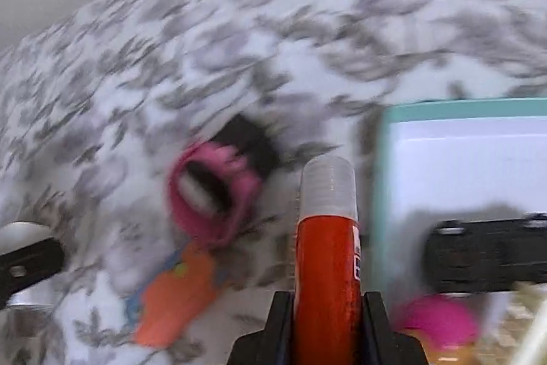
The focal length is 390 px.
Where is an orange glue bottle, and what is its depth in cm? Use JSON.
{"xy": [326, 287], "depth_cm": 10.9}
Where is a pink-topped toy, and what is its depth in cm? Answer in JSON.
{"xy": [435, 325], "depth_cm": 14.6}
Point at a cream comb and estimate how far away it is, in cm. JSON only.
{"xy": [541, 356], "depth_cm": 12.9}
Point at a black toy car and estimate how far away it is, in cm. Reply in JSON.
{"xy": [497, 252], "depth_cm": 16.3}
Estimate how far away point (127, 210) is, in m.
0.267
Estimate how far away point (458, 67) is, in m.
0.234
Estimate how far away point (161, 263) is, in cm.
24.0
